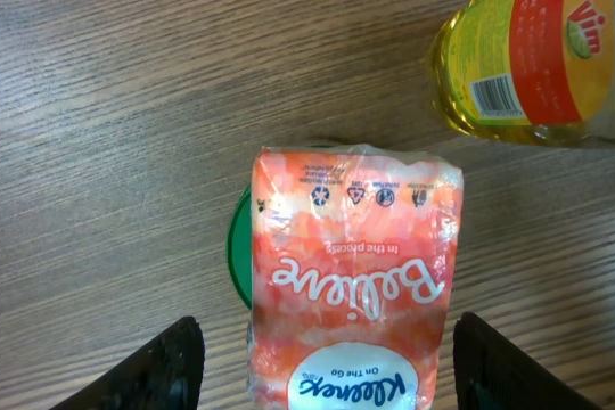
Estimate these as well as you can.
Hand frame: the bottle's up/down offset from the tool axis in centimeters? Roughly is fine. Up 6 cm
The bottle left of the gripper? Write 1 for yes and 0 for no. 0
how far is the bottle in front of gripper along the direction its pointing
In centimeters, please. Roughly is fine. 3 cm
